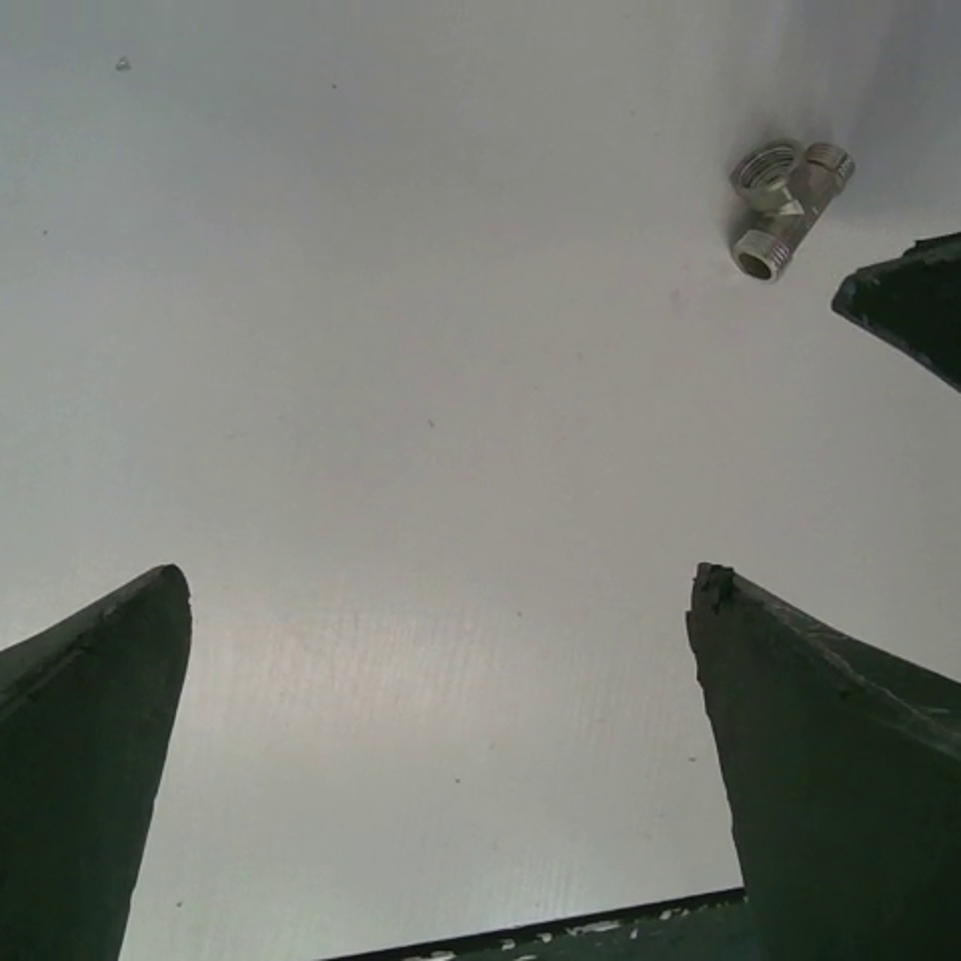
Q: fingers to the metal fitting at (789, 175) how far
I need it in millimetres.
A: The fingertips are 241 mm from the metal fitting at (789, 175).
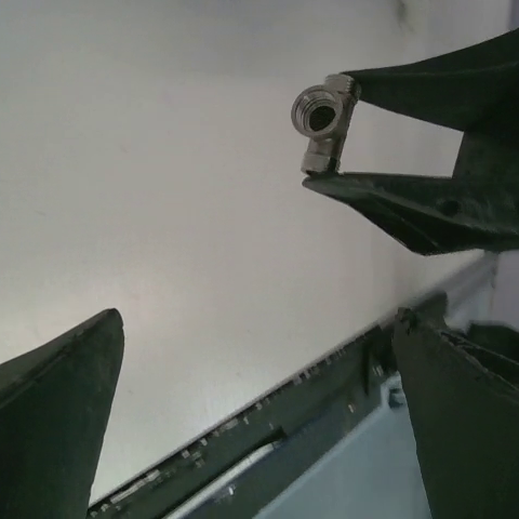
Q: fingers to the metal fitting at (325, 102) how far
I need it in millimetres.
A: The fingertips are 123 mm from the metal fitting at (325, 102).
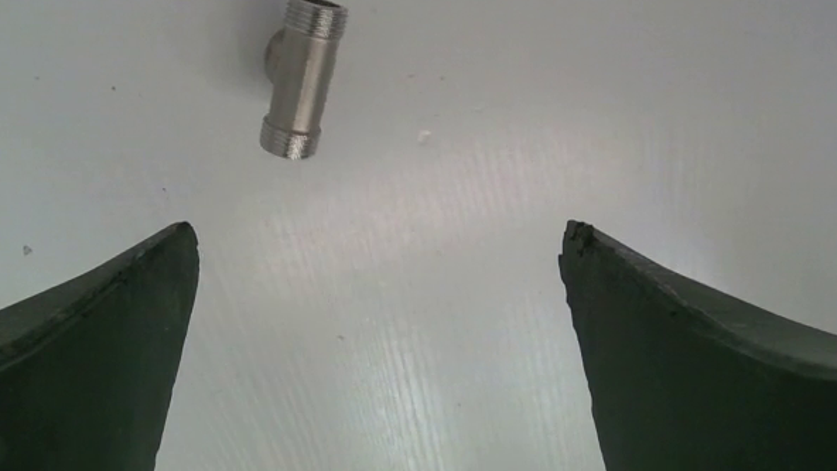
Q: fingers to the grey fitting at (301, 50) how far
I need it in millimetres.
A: The fingertips are 74 mm from the grey fitting at (301, 50).
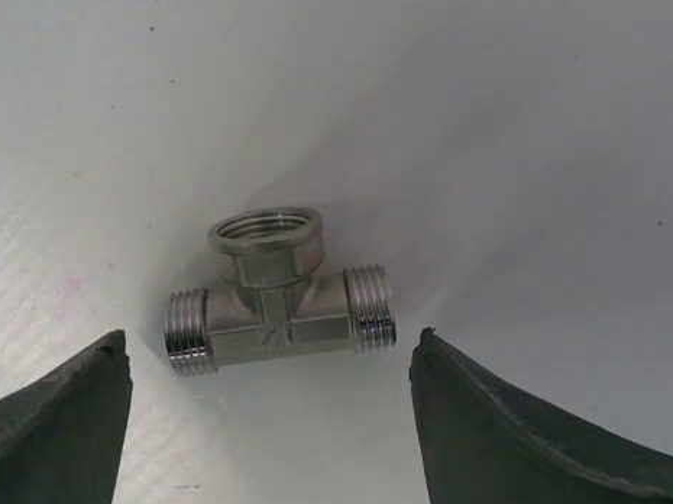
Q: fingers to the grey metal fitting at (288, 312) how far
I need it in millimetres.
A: The fingertips are 17 mm from the grey metal fitting at (288, 312).
